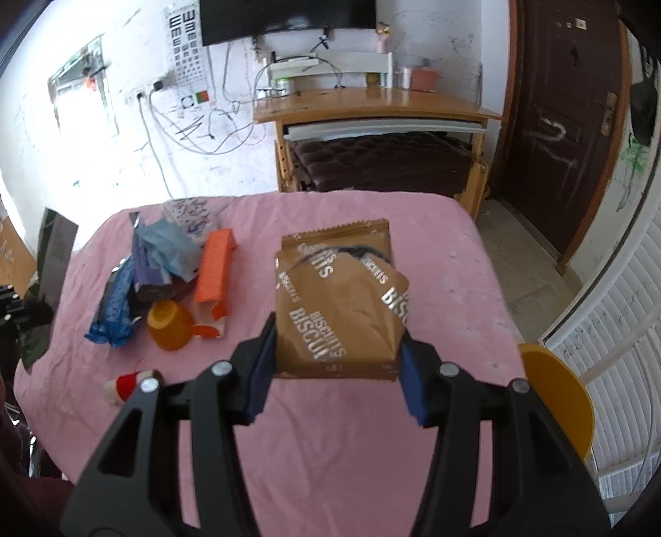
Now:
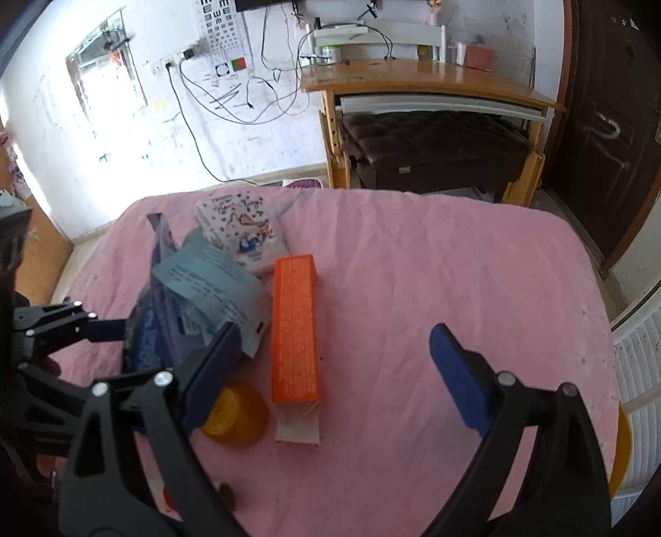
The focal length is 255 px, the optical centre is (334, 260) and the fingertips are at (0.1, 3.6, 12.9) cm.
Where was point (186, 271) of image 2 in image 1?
[154, 233]
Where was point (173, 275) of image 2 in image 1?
[147, 234]
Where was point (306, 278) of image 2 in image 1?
[224, 239]
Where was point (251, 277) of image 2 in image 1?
[194, 244]
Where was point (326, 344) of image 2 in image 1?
[237, 282]
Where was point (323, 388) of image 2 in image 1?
[231, 306]
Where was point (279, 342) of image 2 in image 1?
[203, 273]
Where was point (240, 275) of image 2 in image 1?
[187, 240]
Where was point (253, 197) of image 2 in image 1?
[200, 200]
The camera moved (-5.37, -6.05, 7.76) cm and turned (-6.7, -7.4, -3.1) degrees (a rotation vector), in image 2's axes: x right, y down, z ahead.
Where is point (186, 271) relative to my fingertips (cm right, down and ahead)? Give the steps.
Match in image 1: (154, 233)
Lens distortion: too large to triangulate
Estimated depth ≈ 12.7 cm
Right of the camera ≈ -8.4 cm
Down from the camera ≈ 0.6 cm
Offset = (right, down, depth) − fingertips = (-8.4, 0.6, 12.7) − (0.1, 3.6, 12.9) = (-8.5, -3.0, -0.2) cm
Between the fingers? no
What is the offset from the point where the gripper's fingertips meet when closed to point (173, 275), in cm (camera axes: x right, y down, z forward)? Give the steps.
Match in image 1: (147, 234)
Lens distortion: too large to triangulate
Estimated depth ≈ 12.1 cm
Right of the camera ≈ -9.0 cm
Down from the camera ≈ 0.8 cm
Offset = (right, down, depth) − fingertips = (-9.0, 0.8, 12.1) − (0.1, 3.6, 12.9) = (-9.1, -2.8, -0.8) cm
Between the fingers? no
